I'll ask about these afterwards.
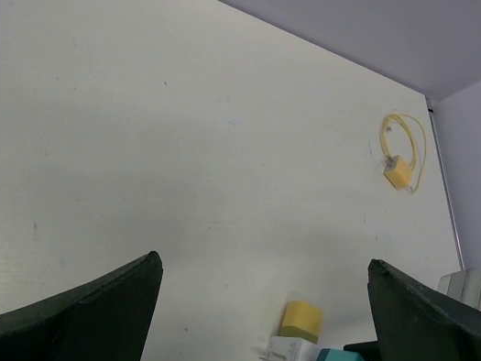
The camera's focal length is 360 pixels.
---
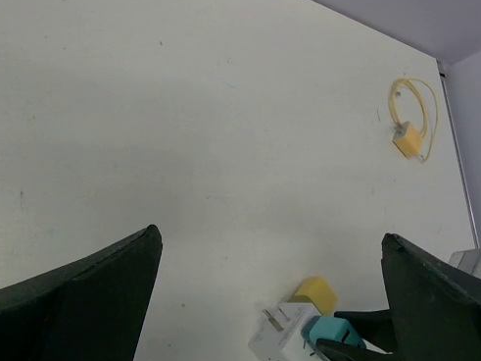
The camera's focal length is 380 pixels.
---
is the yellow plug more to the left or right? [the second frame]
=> Right.
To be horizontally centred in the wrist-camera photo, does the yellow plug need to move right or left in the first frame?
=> Left.
